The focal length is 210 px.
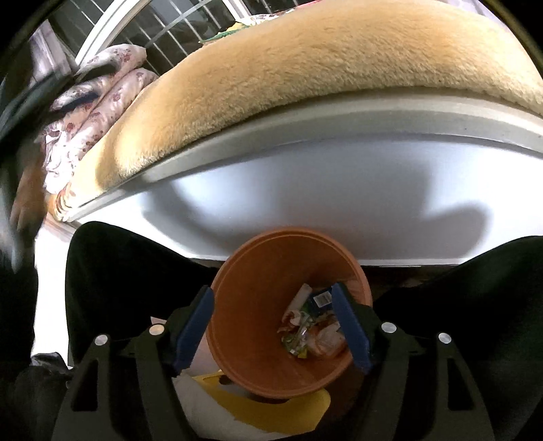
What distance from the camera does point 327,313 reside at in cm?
41.8

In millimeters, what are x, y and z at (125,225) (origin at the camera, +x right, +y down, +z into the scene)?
(-401, -26, 461)

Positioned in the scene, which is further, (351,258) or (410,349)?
(351,258)

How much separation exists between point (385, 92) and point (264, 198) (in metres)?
0.194

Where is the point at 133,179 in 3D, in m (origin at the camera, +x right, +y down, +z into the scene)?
(-0.176, -0.071, 0.214)

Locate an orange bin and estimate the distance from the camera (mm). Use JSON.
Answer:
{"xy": [288, 282], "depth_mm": 451}

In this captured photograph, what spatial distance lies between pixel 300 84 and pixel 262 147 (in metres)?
0.069

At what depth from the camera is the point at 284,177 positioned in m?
0.217

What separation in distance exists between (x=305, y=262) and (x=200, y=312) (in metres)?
0.319

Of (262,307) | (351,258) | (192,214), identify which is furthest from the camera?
(262,307)

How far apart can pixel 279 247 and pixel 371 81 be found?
10.97 inches

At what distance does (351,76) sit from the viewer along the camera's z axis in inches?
3.21

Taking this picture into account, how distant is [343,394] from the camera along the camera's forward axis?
37.9 cm

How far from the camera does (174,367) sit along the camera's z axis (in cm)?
5.9

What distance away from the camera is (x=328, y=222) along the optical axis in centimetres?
28.9

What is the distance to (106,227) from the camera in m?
0.254

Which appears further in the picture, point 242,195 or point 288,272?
point 288,272

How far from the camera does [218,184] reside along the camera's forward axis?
248mm
